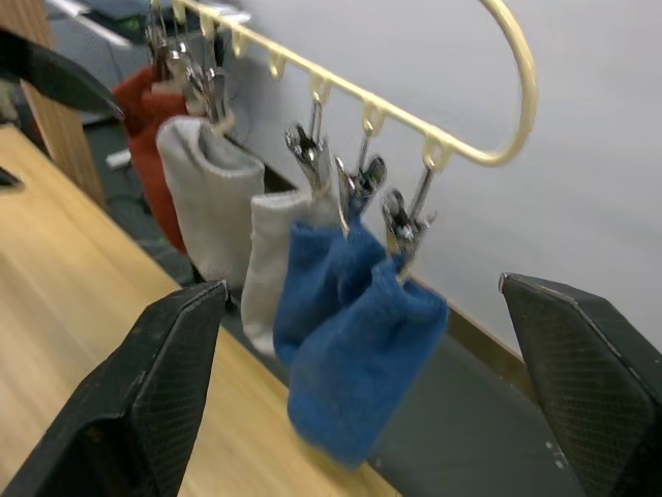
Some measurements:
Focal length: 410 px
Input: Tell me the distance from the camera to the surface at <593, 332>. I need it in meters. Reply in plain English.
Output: Around 0.069 metres.
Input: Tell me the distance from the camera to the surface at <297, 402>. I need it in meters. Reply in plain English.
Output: Around 0.269 metres.
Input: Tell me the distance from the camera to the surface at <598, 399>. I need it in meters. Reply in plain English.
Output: Around 0.067 metres.
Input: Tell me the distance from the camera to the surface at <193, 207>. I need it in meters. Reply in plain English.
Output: Around 0.331 metres.
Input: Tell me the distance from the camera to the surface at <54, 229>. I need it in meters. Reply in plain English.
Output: Around 0.448 metres.
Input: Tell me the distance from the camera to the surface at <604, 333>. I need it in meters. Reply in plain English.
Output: Around 0.068 metres.
